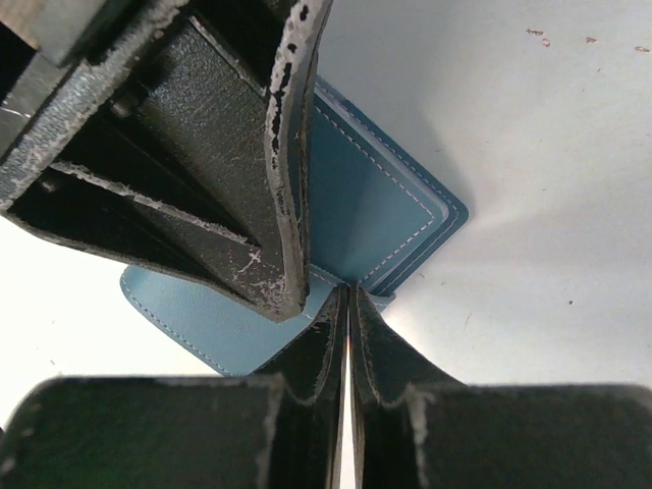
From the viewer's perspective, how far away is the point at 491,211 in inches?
5.88

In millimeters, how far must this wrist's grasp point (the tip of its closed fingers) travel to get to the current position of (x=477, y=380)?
75

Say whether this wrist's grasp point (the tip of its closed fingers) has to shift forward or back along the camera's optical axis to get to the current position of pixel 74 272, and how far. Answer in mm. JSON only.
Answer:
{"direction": "forward", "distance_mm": 43}

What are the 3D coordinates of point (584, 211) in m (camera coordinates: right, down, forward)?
(0.088, -0.011, 0.144)

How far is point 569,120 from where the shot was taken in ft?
0.44

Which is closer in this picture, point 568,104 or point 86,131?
point 86,131

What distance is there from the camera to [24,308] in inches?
8.07

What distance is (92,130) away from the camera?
0.09 metres

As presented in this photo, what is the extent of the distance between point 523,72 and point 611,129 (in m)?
0.03

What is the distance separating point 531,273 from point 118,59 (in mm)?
144

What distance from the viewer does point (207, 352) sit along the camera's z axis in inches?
6.44

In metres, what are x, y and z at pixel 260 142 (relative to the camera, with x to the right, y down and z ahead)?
(-0.013, -0.020, 0.087)

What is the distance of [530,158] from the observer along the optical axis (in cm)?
14.0

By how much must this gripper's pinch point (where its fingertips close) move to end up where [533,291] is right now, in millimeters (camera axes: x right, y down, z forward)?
(70, 1, 10)

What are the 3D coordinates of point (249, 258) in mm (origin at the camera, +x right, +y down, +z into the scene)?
(-20, 4, 115)

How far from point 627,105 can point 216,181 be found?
0.407 feet

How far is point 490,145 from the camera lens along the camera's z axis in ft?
0.46

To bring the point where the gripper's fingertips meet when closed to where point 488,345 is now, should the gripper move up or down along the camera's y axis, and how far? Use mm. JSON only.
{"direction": "down", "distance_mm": 24}

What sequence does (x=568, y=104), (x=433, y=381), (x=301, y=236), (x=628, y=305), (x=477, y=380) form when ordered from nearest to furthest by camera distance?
1. (x=433, y=381)
2. (x=301, y=236)
3. (x=568, y=104)
4. (x=628, y=305)
5. (x=477, y=380)

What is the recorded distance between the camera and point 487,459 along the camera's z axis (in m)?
0.03

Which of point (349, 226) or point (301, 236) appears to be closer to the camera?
point (301, 236)

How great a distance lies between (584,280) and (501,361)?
0.05 metres

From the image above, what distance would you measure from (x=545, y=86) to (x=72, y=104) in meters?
0.13

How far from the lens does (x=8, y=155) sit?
8.0 cm

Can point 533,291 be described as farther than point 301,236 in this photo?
Yes

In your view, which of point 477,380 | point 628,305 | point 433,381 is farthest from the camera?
point 477,380
